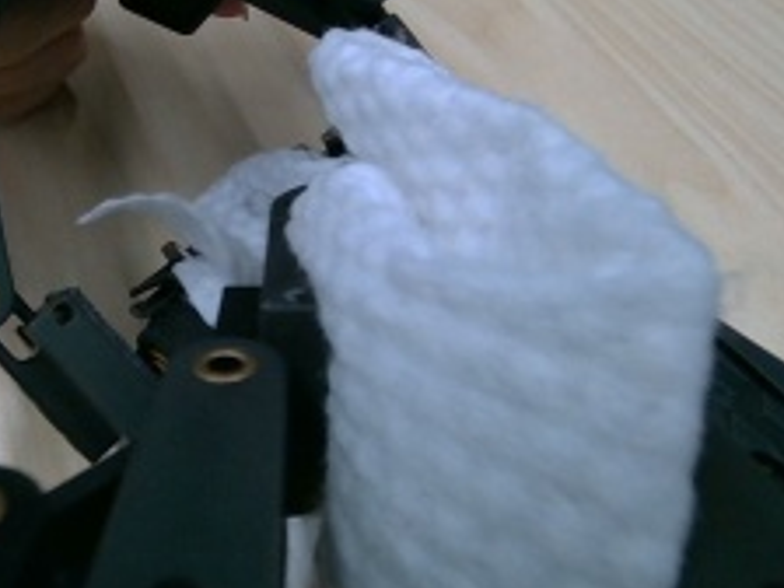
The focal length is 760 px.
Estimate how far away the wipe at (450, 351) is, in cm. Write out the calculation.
True size ≈ 3.8 cm
Edges: (329, 435), (664, 206)
Size in pixels = √((664 - 329)² + (435 - 206)²) = 406 px
Distance from the camera = focal length · true size / size in pixels = 760 · 3.8 / 406 = 7.1 cm
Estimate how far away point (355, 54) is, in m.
0.096
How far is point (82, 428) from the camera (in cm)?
9.9
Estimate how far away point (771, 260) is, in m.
0.160
